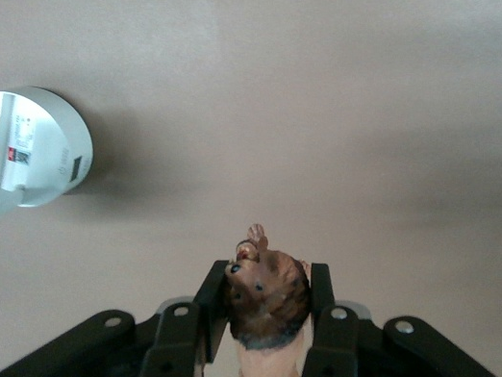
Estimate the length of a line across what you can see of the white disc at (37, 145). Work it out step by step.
Actual span ≈ 11.7 cm
Endpoints: (37, 87), (37, 206)
Span in pixels = 206 − 87 = 119 px
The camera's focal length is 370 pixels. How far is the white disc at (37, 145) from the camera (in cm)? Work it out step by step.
Distance = focal length × actual span / span in pixels = 370 × 11.7 / 119 = 36.4 cm
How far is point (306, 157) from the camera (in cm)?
37.9
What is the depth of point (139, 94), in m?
0.37
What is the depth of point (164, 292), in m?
0.44
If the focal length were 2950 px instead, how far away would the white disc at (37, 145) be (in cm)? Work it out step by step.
Distance = focal length × actual span / span in pixels = 2950 × 11.7 / 119 = 290.0 cm
